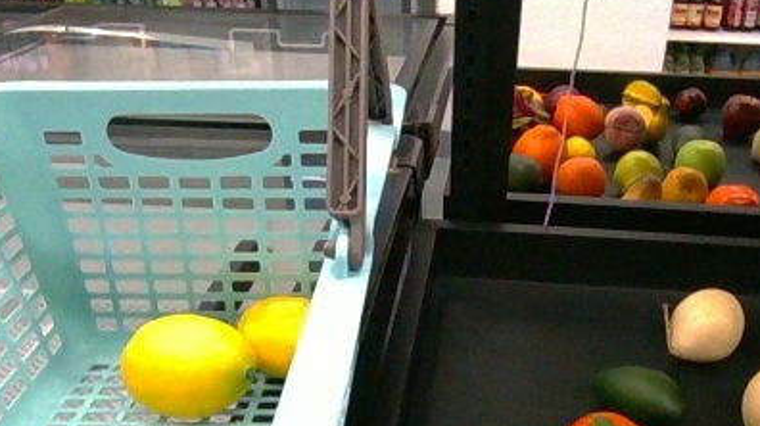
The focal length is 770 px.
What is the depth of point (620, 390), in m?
0.727
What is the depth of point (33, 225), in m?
0.499
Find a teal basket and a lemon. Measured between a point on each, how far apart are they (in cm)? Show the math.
Teal basket: at (10, 242), depth ≈ 48.8 cm
Lemon: at (189, 365), depth ≈ 45.2 cm
Gap in the image plane ≈ 14.9 cm
Depth gap = 48.8 − 45.2 = 3.6 cm
Distance = √(gap in the image plane² + depth gap²) = √(14.9² + 3.6²) = 15.3 cm
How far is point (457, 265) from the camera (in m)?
0.976
